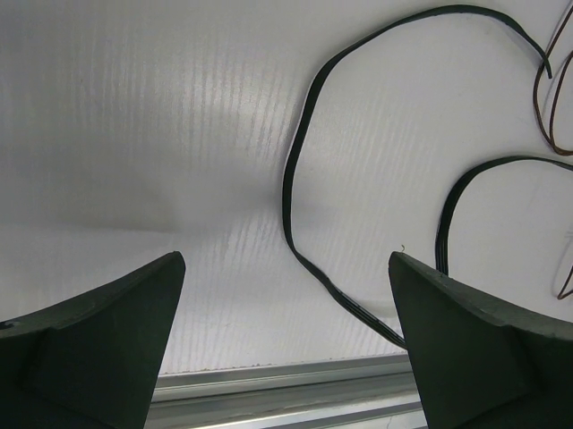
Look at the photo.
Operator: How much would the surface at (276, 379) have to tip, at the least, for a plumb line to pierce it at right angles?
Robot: about 12°
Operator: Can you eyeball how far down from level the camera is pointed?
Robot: about 62°
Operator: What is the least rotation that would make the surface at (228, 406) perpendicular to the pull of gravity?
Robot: about 16°
